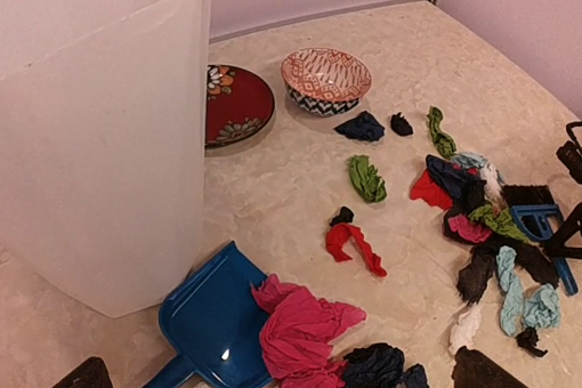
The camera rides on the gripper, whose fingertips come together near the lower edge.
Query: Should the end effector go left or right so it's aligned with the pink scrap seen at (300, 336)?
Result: Right.
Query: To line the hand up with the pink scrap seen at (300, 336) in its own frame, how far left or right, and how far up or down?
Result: Right 0.7 inches, then down 6.8 inches.
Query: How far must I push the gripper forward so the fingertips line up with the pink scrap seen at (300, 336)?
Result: 6.8 inches.
